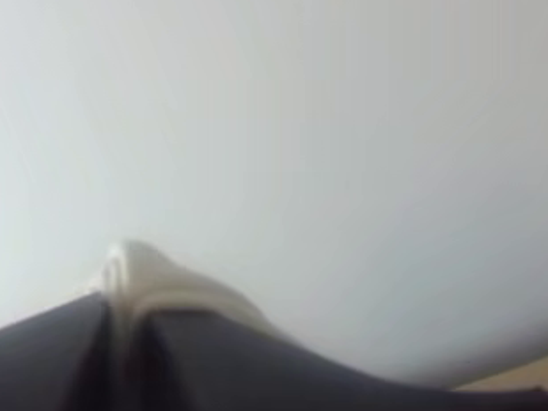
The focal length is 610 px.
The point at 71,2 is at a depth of 0.600 m.
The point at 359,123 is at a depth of 0.631 m.
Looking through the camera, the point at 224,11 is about 0.592 m away.
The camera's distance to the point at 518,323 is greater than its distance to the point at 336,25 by 0.132 m.
